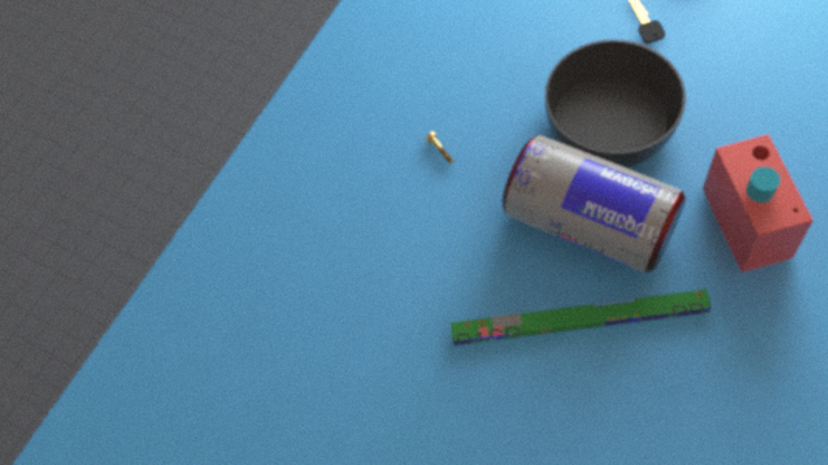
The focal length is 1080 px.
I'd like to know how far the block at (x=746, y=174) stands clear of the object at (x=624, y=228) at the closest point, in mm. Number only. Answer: 29
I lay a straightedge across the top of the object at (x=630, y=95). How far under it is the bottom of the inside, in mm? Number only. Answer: 35
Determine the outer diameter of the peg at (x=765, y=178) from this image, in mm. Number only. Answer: 20
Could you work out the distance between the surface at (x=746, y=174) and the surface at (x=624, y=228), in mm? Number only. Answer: 98
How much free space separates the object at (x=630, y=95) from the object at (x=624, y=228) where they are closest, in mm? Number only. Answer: 7
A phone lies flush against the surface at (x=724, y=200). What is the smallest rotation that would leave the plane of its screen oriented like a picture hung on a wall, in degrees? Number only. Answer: 0
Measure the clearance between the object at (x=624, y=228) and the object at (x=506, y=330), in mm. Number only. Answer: 17
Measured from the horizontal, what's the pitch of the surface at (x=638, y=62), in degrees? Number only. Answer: 78
